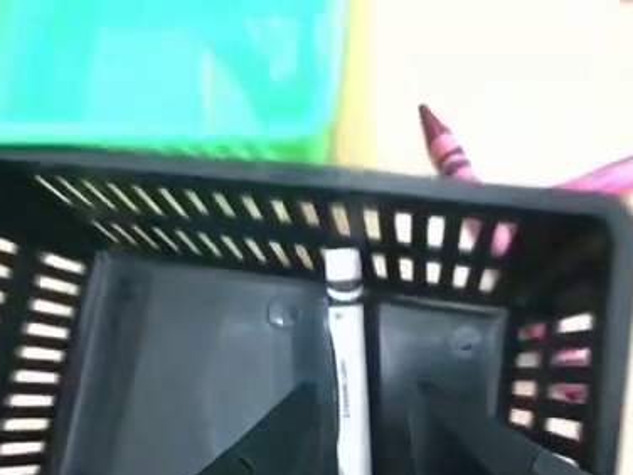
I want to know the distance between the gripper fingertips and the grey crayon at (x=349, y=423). 2.8cm
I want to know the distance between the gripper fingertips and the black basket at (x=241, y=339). 6.5cm
